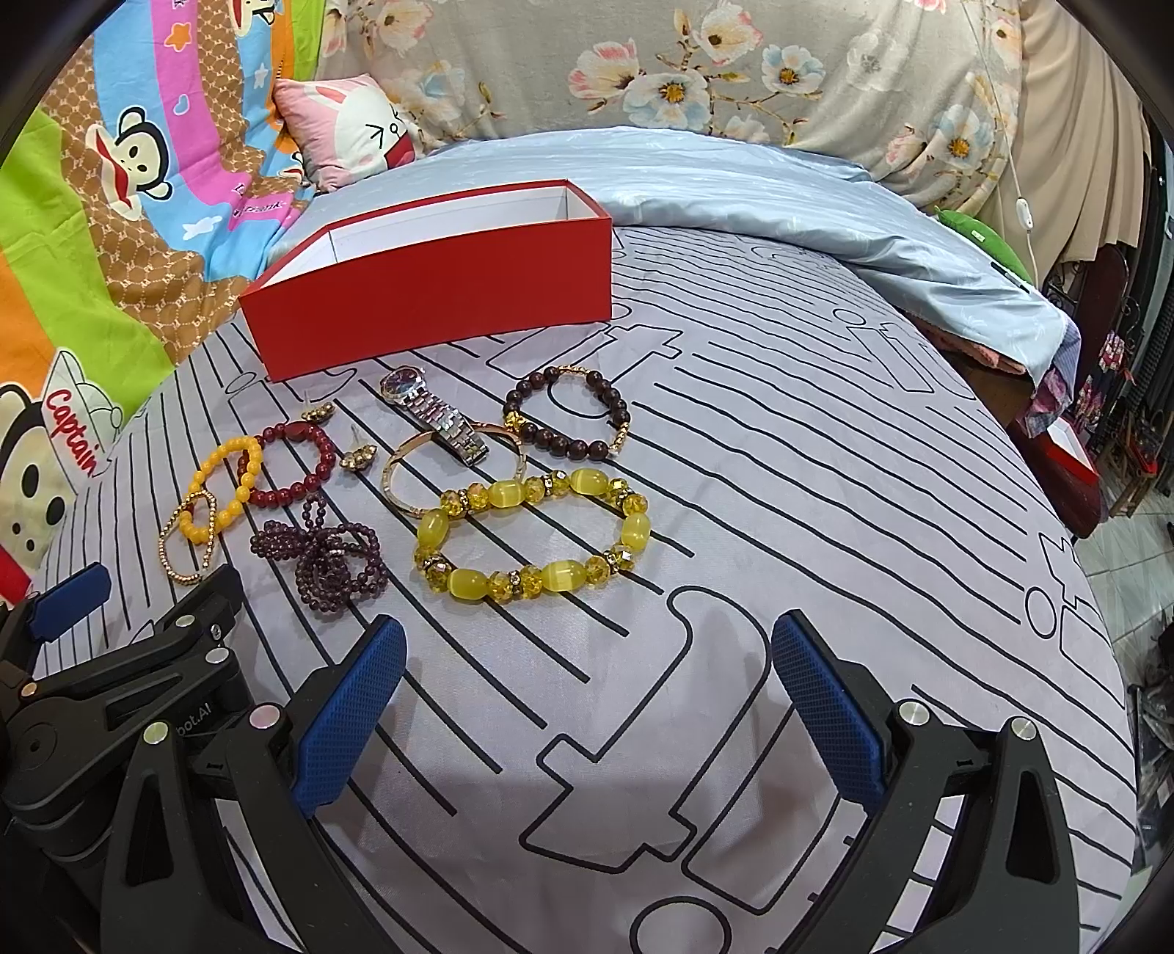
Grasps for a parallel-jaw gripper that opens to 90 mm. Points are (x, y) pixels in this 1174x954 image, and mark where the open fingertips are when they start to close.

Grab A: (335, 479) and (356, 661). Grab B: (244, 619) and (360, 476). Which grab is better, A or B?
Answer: A

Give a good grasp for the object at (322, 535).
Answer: [[293, 494], [362, 643]]

